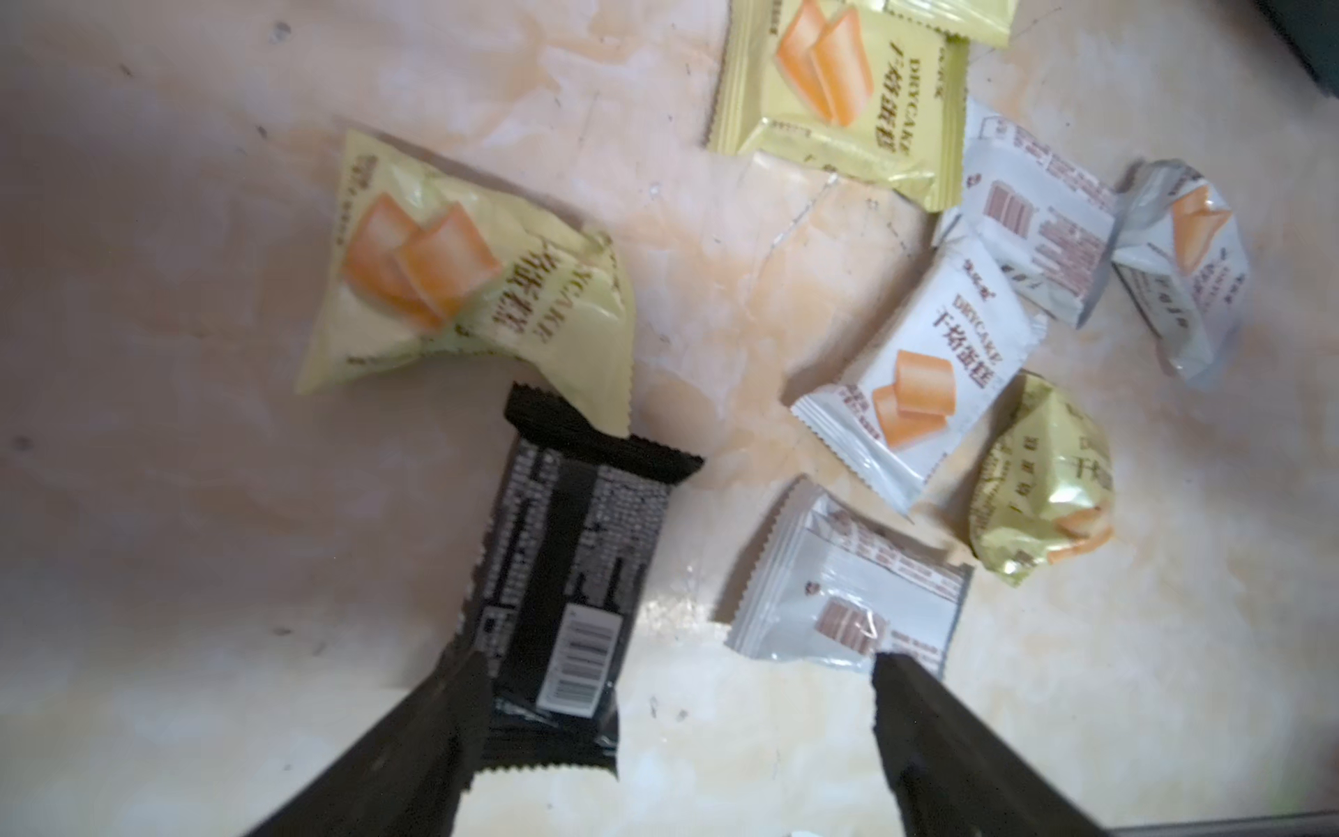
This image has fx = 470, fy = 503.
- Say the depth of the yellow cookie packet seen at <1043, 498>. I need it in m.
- 0.161 metres.
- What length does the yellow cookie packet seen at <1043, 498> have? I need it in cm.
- 6.2 centimetres.
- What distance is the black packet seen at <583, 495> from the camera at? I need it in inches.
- 4.7 inches.
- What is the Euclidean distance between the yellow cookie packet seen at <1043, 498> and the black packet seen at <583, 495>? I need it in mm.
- 156 millimetres.
